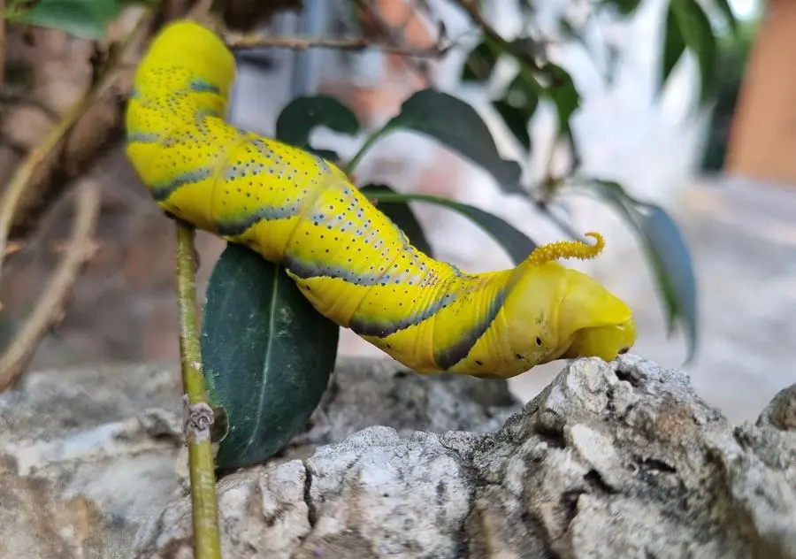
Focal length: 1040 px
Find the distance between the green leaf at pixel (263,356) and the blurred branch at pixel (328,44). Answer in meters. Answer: Around 0.081m.
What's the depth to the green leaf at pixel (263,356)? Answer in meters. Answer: Around 0.186m.
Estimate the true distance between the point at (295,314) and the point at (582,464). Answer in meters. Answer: Around 0.068m.
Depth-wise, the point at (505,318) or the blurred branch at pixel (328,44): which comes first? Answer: The point at (505,318).
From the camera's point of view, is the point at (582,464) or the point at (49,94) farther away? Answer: The point at (49,94).
